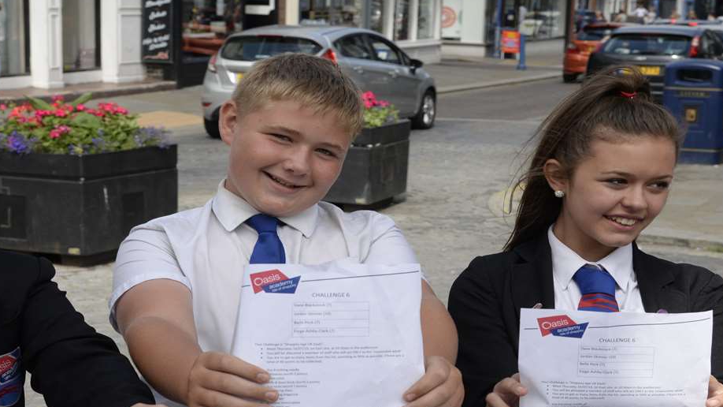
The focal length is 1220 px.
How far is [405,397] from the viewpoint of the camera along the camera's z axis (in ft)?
6.98

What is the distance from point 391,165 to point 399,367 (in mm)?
10042

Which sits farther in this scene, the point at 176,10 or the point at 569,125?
the point at 176,10

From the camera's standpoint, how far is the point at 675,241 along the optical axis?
10826mm

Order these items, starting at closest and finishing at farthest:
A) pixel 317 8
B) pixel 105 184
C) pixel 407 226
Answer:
pixel 105 184
pixel 407 226
pixel 317 8

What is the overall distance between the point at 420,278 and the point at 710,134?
47.8ft

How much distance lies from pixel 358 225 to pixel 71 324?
2.05ft

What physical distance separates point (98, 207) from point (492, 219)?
14.4 feet

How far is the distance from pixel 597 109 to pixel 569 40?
4975cm

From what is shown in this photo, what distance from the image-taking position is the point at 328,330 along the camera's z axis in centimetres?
211

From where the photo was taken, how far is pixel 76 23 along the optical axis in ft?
76.4

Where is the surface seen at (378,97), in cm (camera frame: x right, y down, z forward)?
(27, -164, 1915)

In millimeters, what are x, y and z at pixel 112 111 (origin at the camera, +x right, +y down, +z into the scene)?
(-1920, -701, 9535)

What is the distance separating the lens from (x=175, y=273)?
2347 mm

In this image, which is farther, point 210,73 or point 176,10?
point 176,10

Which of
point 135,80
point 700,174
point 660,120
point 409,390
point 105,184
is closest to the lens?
point 409,390

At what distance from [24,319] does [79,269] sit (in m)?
6.96

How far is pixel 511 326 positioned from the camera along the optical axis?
2.49m

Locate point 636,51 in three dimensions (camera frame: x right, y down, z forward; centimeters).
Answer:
(499, -274, 2208)

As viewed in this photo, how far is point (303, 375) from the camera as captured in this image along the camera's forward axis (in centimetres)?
209

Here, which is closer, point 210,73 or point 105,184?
point 105,184

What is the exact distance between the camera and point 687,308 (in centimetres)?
251

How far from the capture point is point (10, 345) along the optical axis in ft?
7.31
